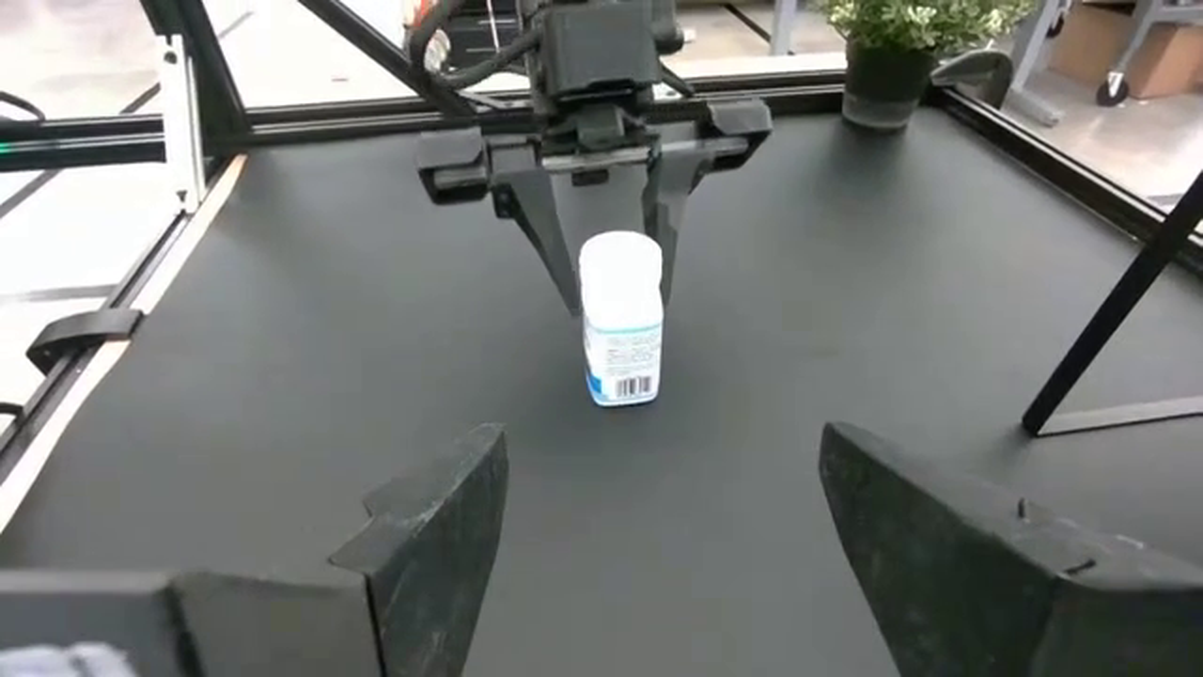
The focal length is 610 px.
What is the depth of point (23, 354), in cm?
37.4
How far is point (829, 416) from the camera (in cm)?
32.6
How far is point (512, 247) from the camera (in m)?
0.45
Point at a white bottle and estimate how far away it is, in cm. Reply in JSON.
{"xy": [621, 252], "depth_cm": 29.0}
